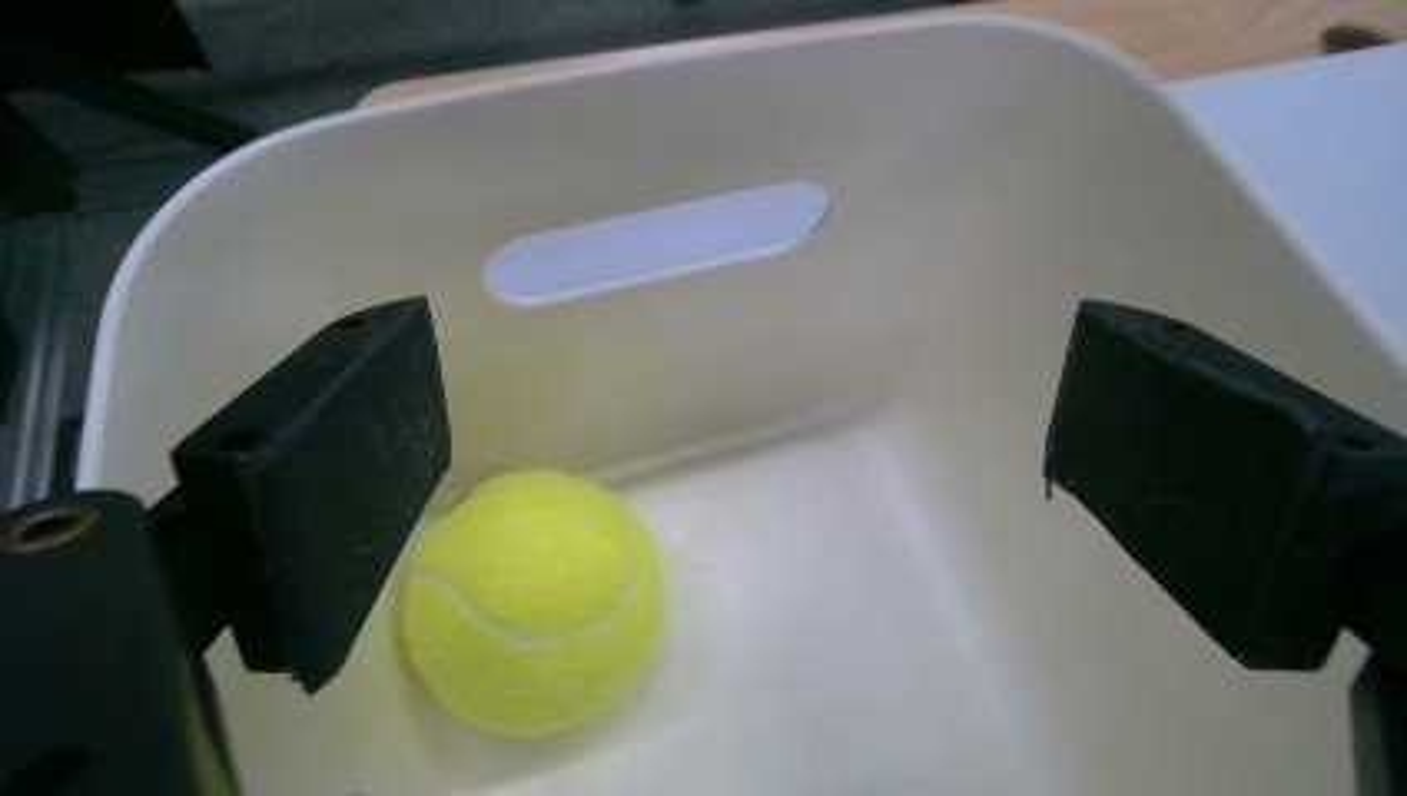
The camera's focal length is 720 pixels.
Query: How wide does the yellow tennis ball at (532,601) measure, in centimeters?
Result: around 6.9 centimeters
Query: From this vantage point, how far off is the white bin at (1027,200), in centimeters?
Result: around 16.5 centimeters
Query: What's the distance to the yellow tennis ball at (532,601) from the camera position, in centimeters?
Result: around 17.9 centimeters
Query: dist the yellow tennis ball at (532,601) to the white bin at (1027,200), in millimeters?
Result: around 152 millimeters
